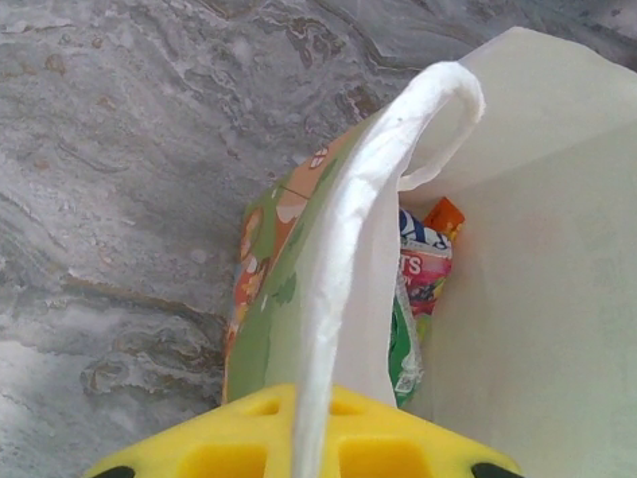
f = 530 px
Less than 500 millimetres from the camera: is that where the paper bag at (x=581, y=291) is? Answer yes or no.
Yes.
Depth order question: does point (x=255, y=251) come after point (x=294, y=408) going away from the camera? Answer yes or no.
Yes.
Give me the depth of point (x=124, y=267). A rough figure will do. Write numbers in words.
Three hundred forty-seven millimetres.
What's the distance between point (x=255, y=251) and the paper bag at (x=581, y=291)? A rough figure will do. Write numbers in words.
One hundred eighty-nine millimetres.
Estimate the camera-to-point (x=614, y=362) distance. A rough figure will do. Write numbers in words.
Two hundred fifty-nine millimetres.
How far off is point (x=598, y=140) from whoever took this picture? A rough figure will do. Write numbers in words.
Two hundred forty-nine millimetres.
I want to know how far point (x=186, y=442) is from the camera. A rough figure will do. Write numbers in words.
Seventy millimetres.
